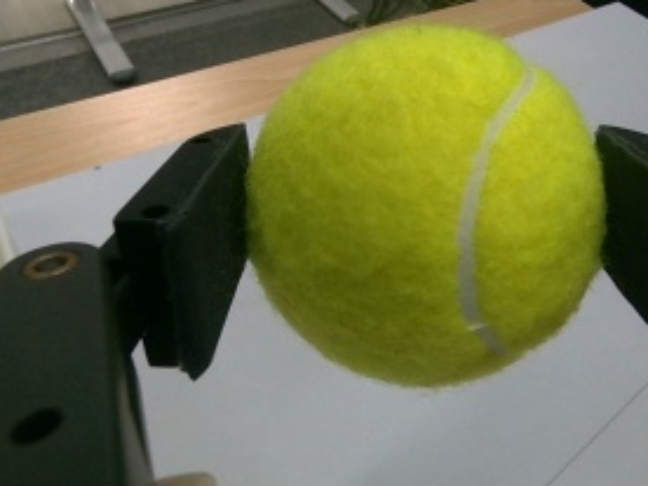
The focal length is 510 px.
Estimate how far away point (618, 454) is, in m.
0.252
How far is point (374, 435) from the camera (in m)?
0.242
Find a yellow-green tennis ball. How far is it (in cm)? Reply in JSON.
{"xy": [426, 198], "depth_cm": 7.9}
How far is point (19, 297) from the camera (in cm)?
6.6
